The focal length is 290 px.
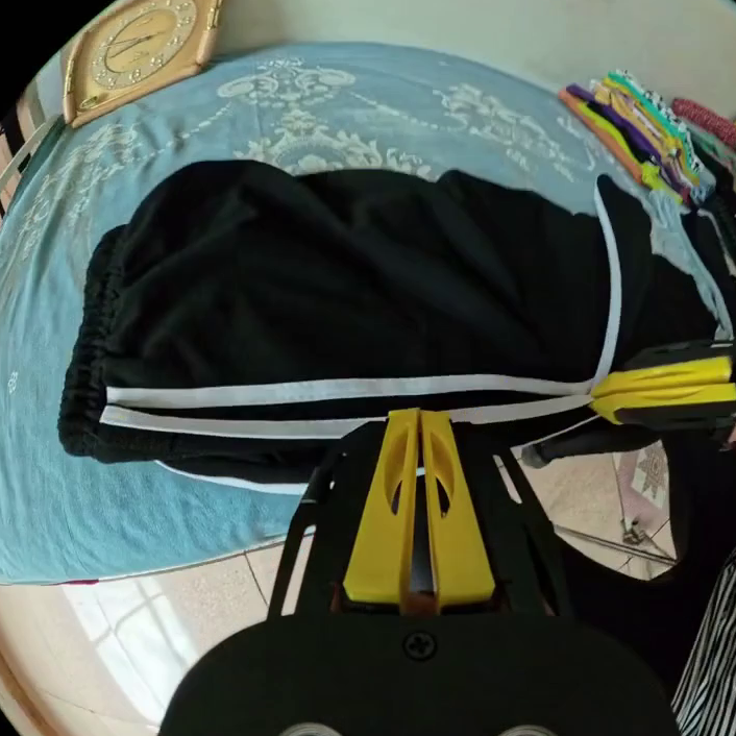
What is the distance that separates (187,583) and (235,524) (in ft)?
2.31

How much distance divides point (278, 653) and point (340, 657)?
1.2 centimetres

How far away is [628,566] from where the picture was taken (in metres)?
0.66

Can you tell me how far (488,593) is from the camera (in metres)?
0.05

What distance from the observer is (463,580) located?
0.05m

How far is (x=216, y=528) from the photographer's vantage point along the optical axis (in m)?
0.18

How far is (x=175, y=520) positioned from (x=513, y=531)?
0.23 meters

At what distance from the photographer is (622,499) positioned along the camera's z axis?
0.76 m

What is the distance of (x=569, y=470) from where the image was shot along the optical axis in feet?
2.50

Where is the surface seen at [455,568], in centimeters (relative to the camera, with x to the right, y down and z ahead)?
(1.9, 4.6, 5.5)

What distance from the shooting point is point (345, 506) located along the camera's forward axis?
0.08m

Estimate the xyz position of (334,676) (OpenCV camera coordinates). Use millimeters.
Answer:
(-9, 53, 33)

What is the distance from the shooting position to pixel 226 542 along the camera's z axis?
186 mm

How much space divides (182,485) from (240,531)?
0.05 meters

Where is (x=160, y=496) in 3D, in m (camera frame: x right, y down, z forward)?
(-0.159, 0.085, 0.176)

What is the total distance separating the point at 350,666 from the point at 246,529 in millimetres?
186

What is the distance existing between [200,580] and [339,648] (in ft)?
2.80

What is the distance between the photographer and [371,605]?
0.173ft
